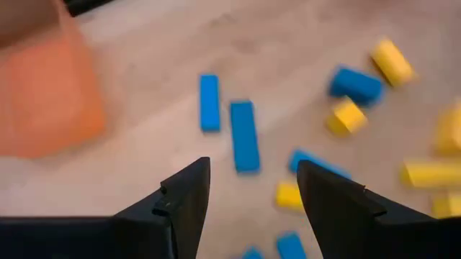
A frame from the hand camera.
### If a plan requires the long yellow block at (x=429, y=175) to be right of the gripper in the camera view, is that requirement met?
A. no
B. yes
B.

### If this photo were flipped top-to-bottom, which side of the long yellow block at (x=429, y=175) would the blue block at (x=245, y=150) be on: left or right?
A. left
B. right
A.

